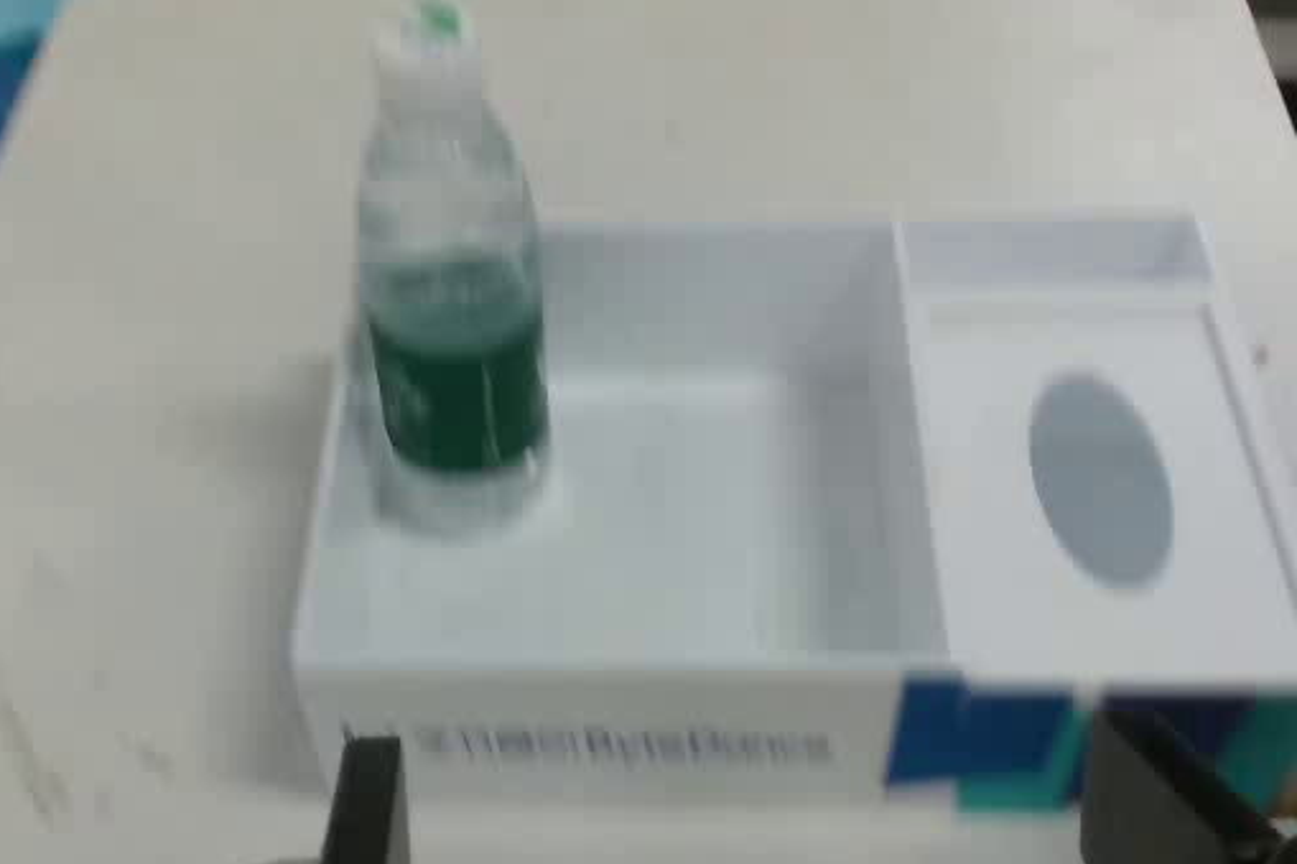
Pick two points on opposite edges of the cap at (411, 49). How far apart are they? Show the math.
True size ~ 2.8 cm
Endpoints: (375, 49), (475, 49)
Size in the image = 475 - 375 = 100 px
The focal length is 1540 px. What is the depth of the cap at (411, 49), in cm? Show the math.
Depth = focal length * true size / size in the image = 1540 * 2.8 / 100 = 43.1 cm
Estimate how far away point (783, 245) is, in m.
0.567
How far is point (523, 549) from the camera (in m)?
0.569
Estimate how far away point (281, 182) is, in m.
0.717
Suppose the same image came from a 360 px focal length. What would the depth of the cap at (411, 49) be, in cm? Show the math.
Depth = focal length * true size / size in the image = 360 * 2.8 / 100 = 10.1 cm
